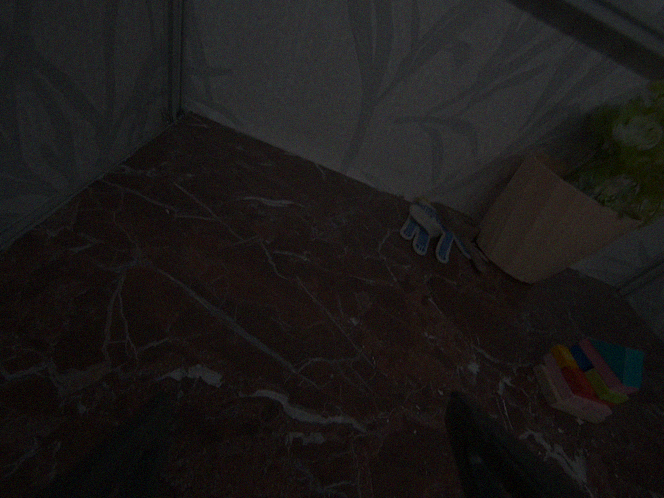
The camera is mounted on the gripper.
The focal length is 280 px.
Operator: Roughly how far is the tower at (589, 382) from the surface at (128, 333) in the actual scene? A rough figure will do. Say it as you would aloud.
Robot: fifty-five centimetres
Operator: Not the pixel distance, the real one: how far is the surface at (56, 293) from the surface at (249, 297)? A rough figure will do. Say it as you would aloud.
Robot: eighteen centimetres
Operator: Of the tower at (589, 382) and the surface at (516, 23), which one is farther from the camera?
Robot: the surface at (516, 23)
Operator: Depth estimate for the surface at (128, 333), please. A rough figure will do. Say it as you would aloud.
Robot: twenty-four centimetres
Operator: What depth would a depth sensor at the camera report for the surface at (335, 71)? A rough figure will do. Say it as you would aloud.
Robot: fifty-five centimetres
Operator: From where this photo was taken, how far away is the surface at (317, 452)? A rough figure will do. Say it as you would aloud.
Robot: twenty-five centimetres
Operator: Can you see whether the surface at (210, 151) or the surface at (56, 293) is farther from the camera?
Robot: the surface at (210, 151)
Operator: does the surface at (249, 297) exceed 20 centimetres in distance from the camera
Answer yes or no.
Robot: yes
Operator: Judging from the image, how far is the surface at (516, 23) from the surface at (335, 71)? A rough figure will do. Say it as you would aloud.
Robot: thirty-one centimetres
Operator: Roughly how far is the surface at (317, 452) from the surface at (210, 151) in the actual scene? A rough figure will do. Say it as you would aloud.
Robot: forty-six centimetres
